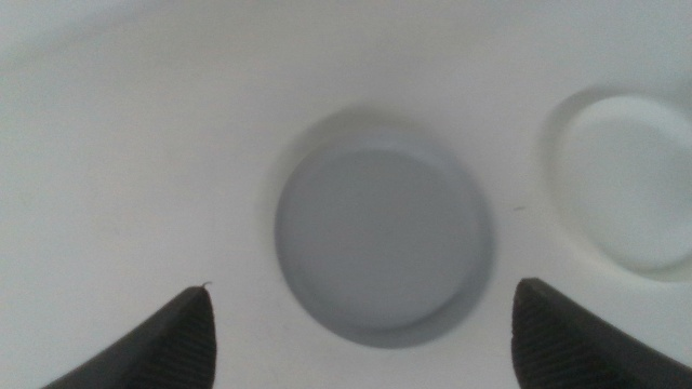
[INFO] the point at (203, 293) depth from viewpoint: 11.3 centimetres.
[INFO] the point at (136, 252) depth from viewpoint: 39.7 centimetres.
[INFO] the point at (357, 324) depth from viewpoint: 39.0 centimetres.
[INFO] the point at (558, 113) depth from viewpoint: 50.3 centimetres.
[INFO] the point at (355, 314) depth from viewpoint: 39.4 centimetres.
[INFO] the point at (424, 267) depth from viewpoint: 41.9 centimetres.
